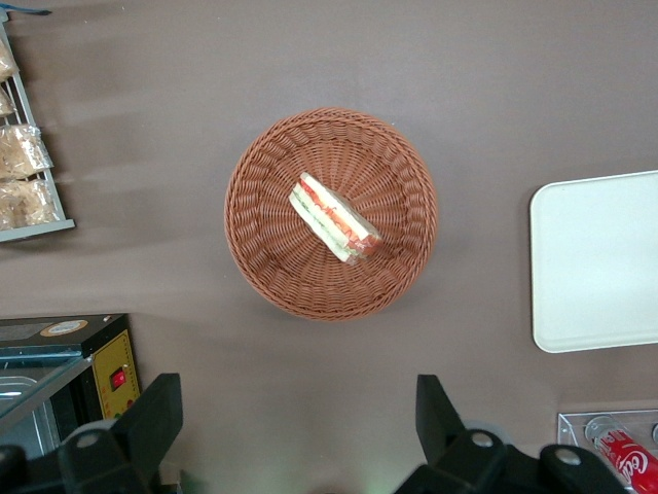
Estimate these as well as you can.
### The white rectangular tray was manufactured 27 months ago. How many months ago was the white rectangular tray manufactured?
27 months ago

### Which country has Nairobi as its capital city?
Kenya

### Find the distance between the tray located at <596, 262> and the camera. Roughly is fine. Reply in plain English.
The image puts the tray located at <596, 262> at a depth of 60cm.

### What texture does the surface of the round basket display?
The basket displays a woven wicker texture.

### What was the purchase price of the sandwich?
The photo cannot tell.

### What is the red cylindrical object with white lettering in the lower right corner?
It is a Coca-Cola can.

